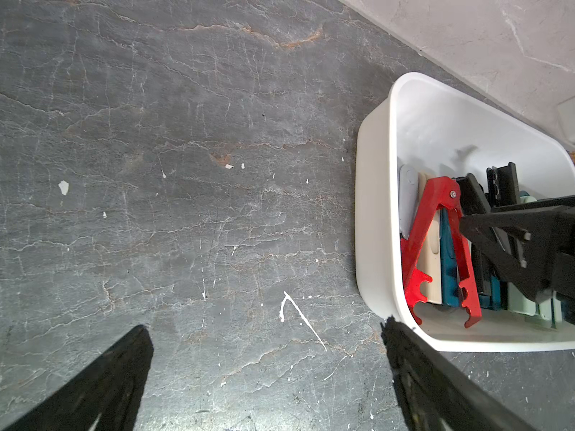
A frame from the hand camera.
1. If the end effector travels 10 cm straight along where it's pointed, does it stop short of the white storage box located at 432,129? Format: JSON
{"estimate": true}
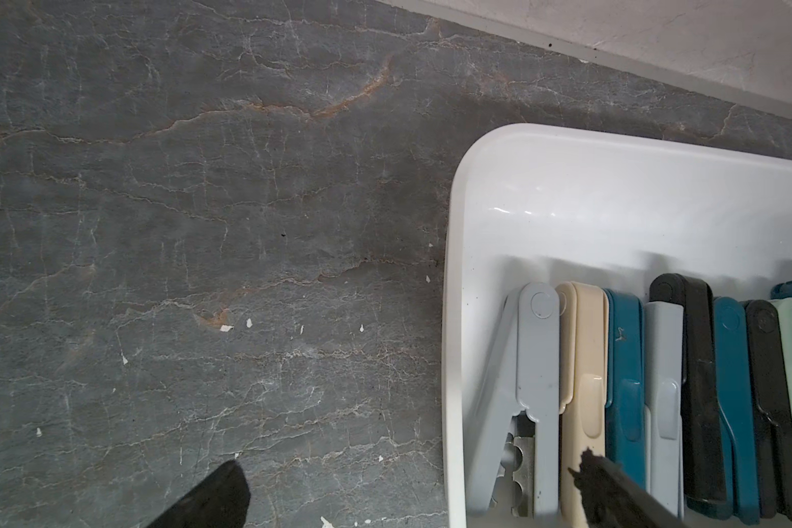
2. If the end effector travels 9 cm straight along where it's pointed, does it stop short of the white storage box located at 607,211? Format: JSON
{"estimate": true}
